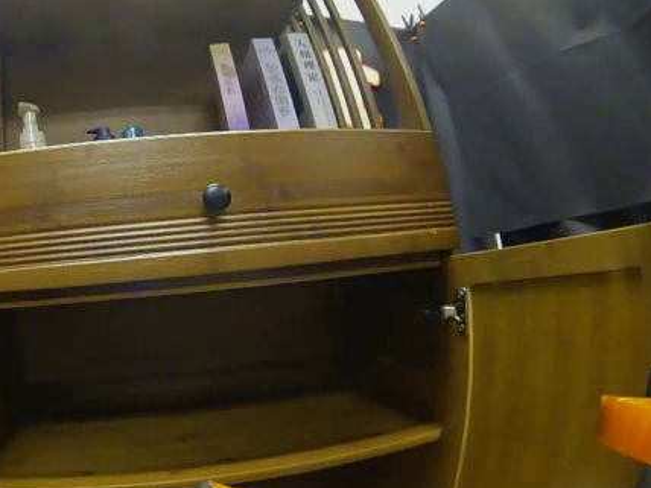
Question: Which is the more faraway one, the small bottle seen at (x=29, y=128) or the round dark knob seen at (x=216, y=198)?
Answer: The small bottle

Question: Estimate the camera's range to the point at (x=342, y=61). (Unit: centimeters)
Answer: 69.1 centimeters

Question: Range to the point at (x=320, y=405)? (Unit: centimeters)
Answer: 66.8 centimeters

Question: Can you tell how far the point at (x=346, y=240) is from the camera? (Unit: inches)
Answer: 18.5 inches

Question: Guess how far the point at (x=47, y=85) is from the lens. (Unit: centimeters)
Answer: 69.1 centimeters

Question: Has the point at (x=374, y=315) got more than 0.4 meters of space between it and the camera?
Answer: Yes

